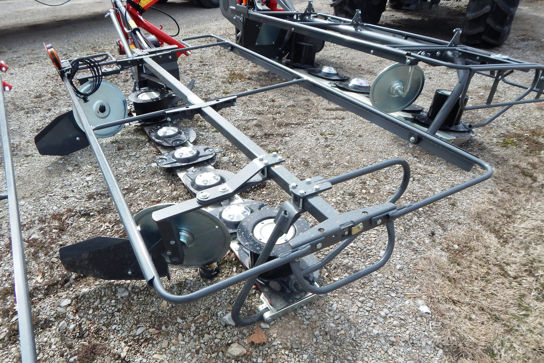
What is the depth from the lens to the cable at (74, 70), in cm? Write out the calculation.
Edge pixels: (85, 57), (85, 102)
Real span across the view ~ 30.5 cm
Apparent span = 102 - 57 = 45 px
Focal length ~ 380 px
Distance = focal length * real span / apparent span = 380 * 30.5 / 45 = 257.6 cm
